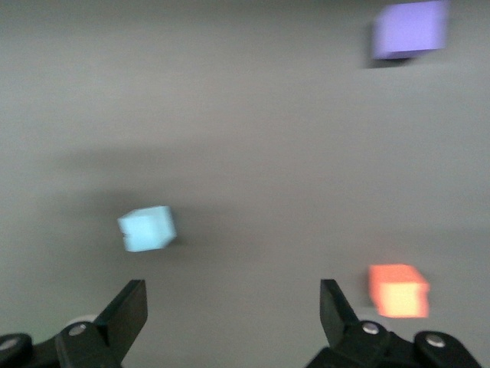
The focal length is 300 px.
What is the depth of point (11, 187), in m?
0.587
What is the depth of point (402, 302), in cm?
48.5
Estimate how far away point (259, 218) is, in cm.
54.3
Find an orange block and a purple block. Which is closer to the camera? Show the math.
Orange block: pixel (399, 289), depth: about 48.1 cm
Purple block: pixel (409, 30), depth: about 40.2 cm
Depths: 40.2 < 48.1
Closer: purple block
